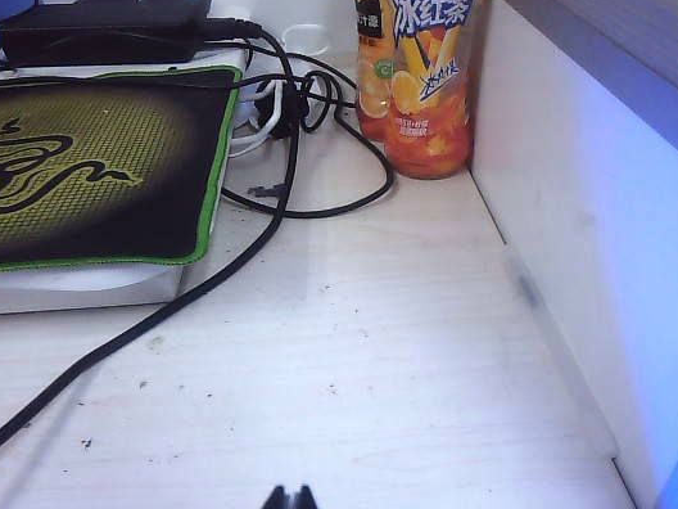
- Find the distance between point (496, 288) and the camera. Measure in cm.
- 33.3 centimetres
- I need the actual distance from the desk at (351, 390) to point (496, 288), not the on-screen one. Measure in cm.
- 11.2 centimetres
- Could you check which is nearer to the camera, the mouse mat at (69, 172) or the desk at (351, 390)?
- the desk
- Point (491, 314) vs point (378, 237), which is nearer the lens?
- point (491, 314)
